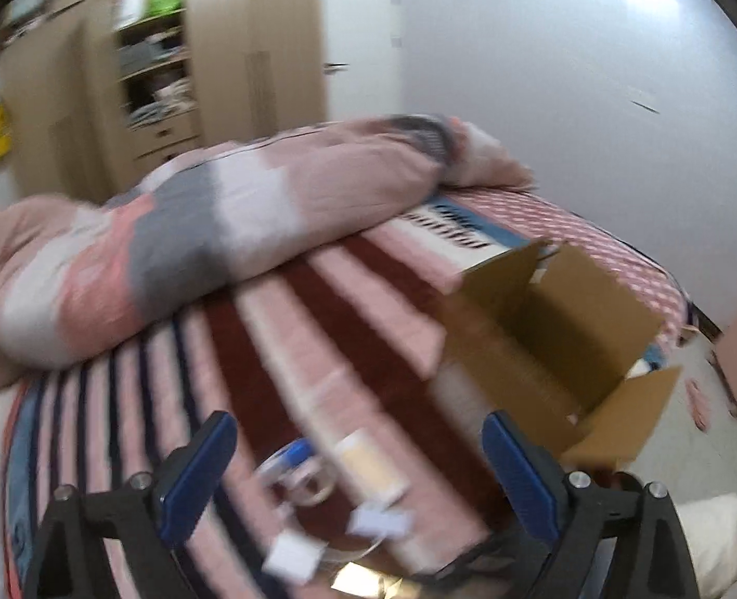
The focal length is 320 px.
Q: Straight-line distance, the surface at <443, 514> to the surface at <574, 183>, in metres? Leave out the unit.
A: 2.083
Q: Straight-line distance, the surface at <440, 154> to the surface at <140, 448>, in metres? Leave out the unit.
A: 0.863
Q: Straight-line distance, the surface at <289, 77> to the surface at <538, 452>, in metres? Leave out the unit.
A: 2.223
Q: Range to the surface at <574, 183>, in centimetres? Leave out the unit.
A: 162.4
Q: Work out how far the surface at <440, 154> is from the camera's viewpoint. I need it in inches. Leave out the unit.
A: 29.4
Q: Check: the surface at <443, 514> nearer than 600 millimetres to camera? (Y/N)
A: Y
